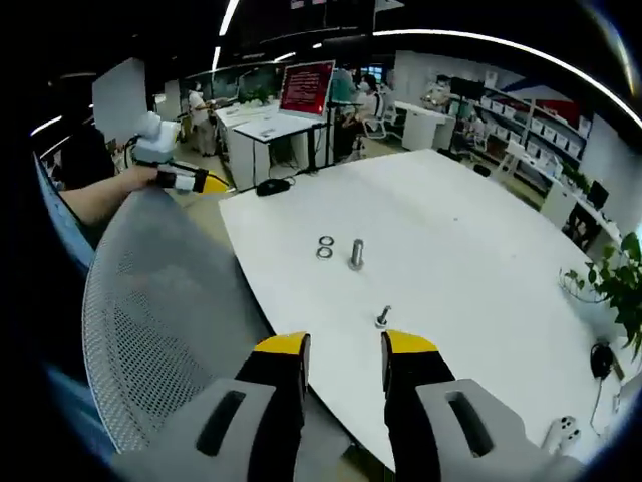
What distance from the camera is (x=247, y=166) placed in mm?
2012

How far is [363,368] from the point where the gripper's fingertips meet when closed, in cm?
21.6

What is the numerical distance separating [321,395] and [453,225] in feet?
1.848

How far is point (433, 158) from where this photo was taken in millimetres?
1030

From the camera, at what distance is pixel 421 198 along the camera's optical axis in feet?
2.213

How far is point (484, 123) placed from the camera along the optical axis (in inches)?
137.40

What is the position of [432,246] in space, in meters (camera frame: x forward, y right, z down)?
(0.497, 0.244, 0.018)

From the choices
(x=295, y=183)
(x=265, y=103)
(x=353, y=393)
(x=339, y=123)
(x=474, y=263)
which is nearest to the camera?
(x=353, y=393)

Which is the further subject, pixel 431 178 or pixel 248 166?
pixel 248 166

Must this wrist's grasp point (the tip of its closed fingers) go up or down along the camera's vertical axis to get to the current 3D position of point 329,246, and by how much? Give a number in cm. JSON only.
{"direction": "up", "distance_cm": 3.9}

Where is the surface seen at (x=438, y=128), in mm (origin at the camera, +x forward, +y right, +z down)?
(3141, 1867, -2024)

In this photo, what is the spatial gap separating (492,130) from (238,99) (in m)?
5.572

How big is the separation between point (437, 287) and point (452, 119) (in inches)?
158.61

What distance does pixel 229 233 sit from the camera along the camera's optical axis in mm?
507

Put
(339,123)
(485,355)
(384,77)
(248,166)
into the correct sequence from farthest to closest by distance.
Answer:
(384,77)
(339,123)
(248,166)
(485,355)

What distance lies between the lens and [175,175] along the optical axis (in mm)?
249

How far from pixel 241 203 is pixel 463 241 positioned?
67.3cm

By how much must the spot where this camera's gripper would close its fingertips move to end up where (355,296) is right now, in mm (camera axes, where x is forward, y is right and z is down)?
(259, 26, 52)

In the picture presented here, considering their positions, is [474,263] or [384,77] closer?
[474,263]

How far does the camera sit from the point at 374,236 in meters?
0.517

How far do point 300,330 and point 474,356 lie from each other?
0.323 m

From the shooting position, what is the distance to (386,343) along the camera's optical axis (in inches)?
3.64

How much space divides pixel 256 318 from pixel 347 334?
0.170m

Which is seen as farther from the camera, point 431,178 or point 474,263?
point 431,178

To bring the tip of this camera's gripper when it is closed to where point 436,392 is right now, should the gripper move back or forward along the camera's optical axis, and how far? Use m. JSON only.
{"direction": "back", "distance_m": 0.076}

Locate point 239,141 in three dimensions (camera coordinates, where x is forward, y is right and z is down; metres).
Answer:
(1.797, -0.966, -0.983)

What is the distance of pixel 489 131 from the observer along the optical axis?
337.0cm
